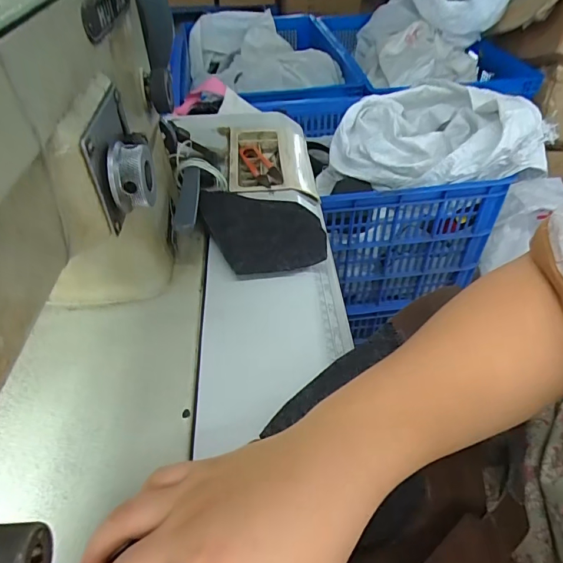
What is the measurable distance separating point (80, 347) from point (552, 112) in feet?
5.02

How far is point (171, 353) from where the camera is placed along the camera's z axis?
33.4 cm

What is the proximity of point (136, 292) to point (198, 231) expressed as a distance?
3.59 inches

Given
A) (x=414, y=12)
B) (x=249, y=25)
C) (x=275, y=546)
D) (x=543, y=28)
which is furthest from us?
(x=249, y=25)

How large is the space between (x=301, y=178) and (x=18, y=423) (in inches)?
14.19

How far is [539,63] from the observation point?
1.40m

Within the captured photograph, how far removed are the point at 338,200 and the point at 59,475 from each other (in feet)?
1.85

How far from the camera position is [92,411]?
29.8 cm

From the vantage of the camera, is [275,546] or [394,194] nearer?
[275,546]

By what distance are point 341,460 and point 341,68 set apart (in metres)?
1.42

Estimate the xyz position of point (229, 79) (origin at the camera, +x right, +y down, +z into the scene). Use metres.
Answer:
(-0.161, -0.625, 1.345)

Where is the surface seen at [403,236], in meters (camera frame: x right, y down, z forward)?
(0.223, -0.082, 0.795)

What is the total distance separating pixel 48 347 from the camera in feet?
1.10

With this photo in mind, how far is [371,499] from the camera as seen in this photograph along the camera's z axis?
0.650 feet

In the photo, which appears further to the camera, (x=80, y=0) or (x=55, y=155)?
(x=80, y=0)

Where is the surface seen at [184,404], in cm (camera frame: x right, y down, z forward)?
(-6.7, 8.5, 30.0)

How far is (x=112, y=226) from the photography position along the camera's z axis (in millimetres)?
246

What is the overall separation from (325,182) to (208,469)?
2.283 ft

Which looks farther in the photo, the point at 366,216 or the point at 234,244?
the point at 366,216

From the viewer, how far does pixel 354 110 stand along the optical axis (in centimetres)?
79.6

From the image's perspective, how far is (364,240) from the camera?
2.583 feet

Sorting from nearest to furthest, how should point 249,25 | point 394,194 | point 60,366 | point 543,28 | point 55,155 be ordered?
point 55,155
point 60,366
point 394,194
point 543,28
point 249,25

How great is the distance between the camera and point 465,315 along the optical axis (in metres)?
0.28
